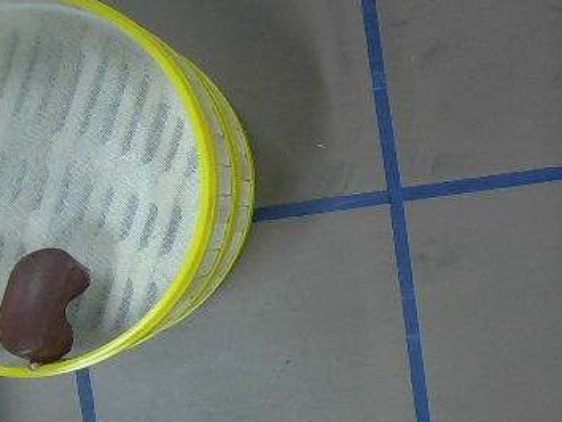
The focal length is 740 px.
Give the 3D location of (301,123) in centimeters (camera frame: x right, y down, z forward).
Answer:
(1.5, -6.2, 52.7)

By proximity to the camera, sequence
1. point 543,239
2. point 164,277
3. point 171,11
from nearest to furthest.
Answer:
point 164,277 → point 543,239 → point 171,11

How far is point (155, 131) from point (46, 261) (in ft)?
0.32

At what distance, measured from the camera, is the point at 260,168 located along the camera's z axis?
1.746ft

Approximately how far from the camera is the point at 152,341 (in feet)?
1.80

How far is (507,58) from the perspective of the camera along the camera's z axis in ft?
1.65

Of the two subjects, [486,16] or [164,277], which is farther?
[486,16]

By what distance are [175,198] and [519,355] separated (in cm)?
26.5

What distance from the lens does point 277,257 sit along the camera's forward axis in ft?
1.75

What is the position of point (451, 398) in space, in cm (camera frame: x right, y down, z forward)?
(12.3, 13.6, 51.8)

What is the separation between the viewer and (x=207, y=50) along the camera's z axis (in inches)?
21.04

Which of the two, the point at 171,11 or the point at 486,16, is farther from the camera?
the point at 171,11

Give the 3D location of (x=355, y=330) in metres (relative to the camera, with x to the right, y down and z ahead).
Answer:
(0.054, 0.086, 0.526)

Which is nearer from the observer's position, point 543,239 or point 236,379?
point 543,239

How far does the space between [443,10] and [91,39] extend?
234 mm

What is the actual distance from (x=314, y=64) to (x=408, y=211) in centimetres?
12.3

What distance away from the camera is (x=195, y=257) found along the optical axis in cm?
41.5

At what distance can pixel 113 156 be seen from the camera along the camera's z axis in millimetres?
457

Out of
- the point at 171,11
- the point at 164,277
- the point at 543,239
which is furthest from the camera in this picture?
the point at 171,11

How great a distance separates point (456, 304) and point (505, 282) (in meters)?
0.04

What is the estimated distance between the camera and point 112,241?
1.508 ft

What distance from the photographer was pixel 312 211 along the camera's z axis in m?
0.53

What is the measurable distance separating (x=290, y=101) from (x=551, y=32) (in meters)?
0.19
